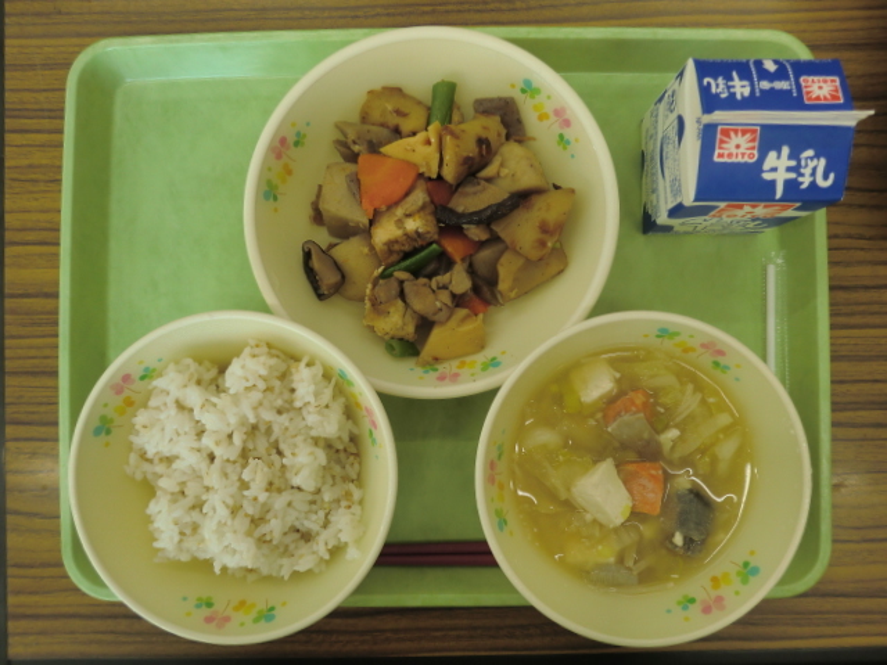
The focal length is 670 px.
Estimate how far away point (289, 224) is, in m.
0.29
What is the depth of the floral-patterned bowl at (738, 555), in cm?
29.8
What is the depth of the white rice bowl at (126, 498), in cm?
30.1
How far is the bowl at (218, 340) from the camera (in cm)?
30.1
